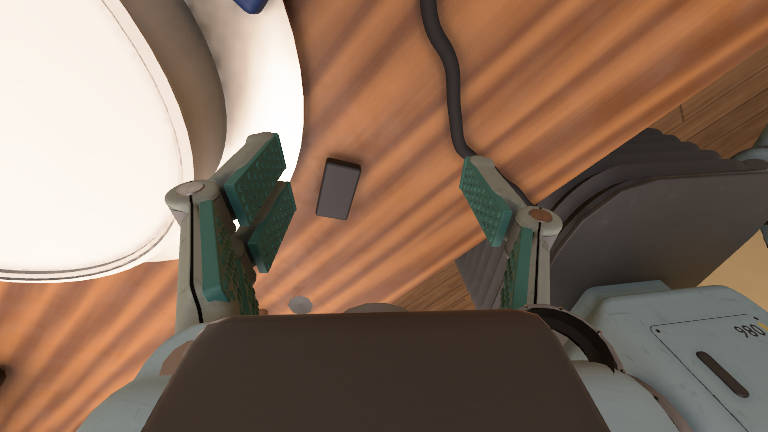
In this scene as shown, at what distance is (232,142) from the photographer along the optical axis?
0.233 meters

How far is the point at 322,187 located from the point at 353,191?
0.031m

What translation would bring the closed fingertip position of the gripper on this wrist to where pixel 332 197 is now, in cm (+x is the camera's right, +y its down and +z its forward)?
(-4.9, -0.3, 14.4)

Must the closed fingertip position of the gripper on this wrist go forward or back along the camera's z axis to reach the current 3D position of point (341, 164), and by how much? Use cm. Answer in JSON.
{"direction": "forward", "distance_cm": 12.6}

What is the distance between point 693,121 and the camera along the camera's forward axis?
1197 millimetres

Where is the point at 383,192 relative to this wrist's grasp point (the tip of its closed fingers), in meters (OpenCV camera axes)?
(0.003, -0.010, 0.164)

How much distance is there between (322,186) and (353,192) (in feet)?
0.103

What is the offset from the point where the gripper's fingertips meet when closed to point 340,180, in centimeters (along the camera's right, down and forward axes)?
(-3.9, -1.9, 13.3)

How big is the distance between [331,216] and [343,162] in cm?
6.2

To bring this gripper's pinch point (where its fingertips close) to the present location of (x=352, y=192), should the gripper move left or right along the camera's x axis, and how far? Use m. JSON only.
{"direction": "left", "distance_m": 0.028}

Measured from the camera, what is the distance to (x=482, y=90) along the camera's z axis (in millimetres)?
243

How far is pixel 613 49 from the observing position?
0.236 metres

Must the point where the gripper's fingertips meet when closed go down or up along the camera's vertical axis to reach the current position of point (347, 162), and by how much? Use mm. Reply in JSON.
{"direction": "up", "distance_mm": 37}

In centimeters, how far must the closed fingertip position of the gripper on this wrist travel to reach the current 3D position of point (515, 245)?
6.9

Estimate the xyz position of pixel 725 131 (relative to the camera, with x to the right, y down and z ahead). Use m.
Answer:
(1.584, -0.392, 1.250)

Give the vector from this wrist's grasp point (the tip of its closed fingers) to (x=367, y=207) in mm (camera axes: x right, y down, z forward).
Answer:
(-15, 6, 174)

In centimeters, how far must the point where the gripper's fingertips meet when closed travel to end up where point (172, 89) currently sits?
11.9

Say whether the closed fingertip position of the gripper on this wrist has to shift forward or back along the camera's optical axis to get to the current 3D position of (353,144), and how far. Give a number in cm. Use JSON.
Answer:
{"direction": "forward", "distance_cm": 12.7}

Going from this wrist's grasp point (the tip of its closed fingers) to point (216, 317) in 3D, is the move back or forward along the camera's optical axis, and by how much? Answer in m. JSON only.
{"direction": "back", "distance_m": 0.077}

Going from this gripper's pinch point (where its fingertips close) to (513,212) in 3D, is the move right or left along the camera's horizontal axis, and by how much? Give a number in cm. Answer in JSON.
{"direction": "right", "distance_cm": 5.4}
